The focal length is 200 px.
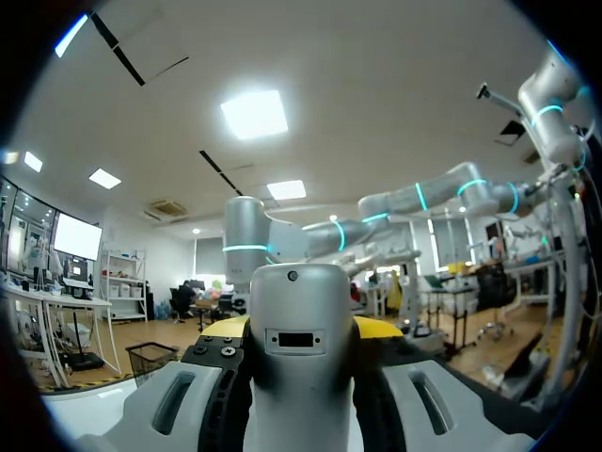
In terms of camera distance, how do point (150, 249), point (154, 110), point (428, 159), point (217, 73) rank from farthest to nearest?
point (150, 249)
point (428, 159)
point (154, 110)
point (217, 73)

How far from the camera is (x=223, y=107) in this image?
1549 mm

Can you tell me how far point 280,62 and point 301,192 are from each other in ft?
8.266

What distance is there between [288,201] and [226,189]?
1.304 metres

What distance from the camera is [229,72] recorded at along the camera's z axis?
48.51 inches

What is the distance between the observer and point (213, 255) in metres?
5.213

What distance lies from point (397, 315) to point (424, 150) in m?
3.292

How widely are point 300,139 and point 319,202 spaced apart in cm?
201.8

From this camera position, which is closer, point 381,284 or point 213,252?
point 381,284

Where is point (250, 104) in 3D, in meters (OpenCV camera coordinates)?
(-0.530, -1.242, 1.579)

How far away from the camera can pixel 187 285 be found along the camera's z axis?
4.785 meters

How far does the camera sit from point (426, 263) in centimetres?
481.5

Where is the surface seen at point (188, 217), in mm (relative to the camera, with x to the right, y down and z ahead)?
(-2875, -370, 4293)

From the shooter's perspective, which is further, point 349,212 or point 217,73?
point 349,212

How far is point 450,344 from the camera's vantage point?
152.4cm

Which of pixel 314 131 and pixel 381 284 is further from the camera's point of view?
pixel 381 284

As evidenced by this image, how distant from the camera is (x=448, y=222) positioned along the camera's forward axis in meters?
4.103

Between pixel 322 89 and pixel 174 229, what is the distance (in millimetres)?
4879

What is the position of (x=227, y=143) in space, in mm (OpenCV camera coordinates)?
(-981, -1118, 2179)

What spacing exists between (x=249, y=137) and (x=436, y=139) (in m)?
2.529

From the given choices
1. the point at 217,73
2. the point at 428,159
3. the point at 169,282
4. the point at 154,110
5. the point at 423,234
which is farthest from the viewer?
the point at 423,234

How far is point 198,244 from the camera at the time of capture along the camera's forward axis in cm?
530.7

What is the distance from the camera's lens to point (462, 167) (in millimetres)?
487
